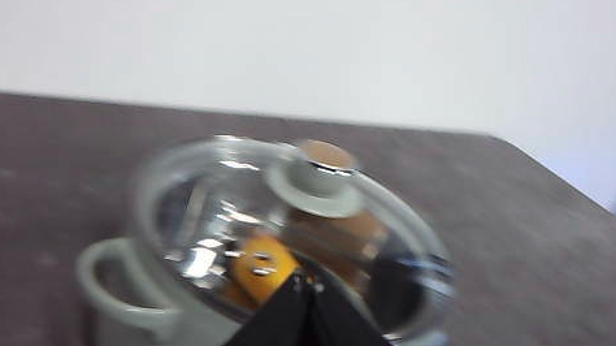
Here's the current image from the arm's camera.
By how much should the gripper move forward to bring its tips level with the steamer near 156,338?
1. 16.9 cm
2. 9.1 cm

1

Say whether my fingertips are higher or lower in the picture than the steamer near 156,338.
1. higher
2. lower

1

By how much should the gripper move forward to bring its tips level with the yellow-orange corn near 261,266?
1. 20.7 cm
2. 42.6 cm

1

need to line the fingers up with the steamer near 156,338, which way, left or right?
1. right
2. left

2

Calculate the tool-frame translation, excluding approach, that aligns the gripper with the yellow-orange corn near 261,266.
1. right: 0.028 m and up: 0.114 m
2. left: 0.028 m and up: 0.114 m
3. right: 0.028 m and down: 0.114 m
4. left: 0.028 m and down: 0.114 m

4

